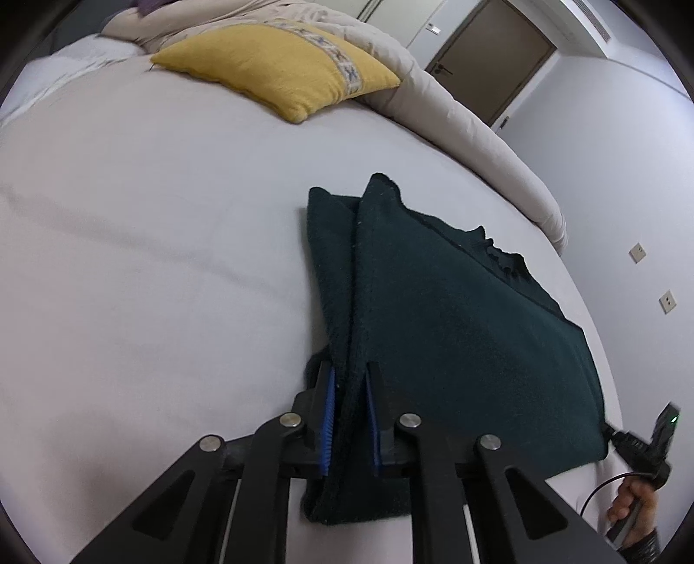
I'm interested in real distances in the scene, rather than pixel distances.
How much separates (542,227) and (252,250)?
909mm

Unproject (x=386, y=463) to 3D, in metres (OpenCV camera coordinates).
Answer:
(0.011, 0.046, 0.064)

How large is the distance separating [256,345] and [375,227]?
0.123m

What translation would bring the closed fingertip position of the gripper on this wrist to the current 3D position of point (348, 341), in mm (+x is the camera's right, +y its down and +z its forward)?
(2, -14, 2)

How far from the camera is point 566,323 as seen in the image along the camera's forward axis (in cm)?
31.2

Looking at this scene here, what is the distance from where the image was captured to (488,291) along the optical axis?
0.225 meters

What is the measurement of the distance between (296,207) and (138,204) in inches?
4.69

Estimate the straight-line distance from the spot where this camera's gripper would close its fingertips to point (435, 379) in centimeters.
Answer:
5.6

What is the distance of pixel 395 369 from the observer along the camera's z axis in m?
0.138

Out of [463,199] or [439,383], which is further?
[463,199]

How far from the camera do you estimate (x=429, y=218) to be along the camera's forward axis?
261 millimetres

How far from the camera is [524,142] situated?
163.6 cm

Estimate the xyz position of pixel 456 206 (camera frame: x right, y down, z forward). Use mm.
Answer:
(174, -148, 378)

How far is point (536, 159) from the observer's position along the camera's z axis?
4.908ft

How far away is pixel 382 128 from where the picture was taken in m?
0.474

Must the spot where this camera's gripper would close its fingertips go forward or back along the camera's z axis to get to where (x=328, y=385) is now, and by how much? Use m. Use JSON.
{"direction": "back", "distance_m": 0.029}

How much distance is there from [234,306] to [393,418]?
0.094 meters

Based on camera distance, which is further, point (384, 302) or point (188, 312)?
point (384, 302)

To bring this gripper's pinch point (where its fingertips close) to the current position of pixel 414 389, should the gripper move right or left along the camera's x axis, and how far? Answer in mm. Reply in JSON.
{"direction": "right", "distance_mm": 38}

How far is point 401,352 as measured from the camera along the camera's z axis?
0.146 meters

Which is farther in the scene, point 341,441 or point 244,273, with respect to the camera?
point 244,273

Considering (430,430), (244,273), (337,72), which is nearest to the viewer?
(430,430)

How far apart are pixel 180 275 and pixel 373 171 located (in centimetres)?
26.4

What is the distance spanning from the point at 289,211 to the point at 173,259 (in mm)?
94

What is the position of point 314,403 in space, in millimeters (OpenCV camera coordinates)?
(-11, 37, 89)

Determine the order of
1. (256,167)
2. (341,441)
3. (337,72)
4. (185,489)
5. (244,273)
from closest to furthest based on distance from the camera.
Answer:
1. (185,489)
2. (341,441)
3. (244,273)
4. (256,167)
5. (337,72)

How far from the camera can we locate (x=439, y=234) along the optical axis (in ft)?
0.801
